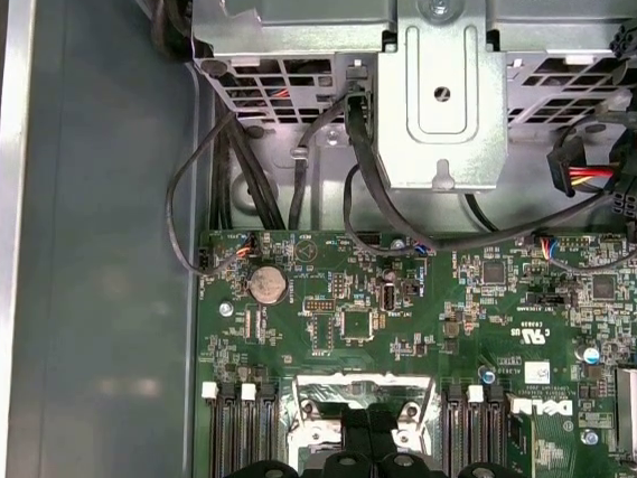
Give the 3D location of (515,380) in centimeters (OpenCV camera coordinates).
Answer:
(10.5, 7.5, 23.4)

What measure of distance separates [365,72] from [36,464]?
0.175 metres

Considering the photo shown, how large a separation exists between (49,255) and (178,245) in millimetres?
86

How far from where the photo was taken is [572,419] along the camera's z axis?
0.756ft

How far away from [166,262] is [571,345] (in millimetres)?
214

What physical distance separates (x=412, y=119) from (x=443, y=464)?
0.178m

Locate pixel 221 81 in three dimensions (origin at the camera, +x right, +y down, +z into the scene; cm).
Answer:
(-4.4, -7.1, 19.9)

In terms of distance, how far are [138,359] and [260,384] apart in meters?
0.070

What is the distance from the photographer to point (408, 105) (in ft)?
0.540

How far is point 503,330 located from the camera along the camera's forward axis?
9.29 inches

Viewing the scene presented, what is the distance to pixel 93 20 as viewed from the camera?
0.149 metres

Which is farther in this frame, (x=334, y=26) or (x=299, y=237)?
(x=299, y=237)

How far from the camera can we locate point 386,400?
9.23 inches

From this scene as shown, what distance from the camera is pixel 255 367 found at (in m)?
0.243

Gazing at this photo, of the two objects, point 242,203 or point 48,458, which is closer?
point 48,458

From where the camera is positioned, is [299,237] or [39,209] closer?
[39,209]

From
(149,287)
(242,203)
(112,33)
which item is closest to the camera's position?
(112,33)

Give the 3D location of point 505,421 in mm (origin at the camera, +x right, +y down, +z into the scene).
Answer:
(97, 95, 227)

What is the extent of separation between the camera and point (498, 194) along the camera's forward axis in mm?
254

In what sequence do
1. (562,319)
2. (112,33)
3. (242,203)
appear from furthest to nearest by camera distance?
(242,203)
(562,319)
(112,33)

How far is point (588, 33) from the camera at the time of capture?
16.4cm

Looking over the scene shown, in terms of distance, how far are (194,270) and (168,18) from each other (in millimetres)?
114

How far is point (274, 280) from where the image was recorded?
0.788ft
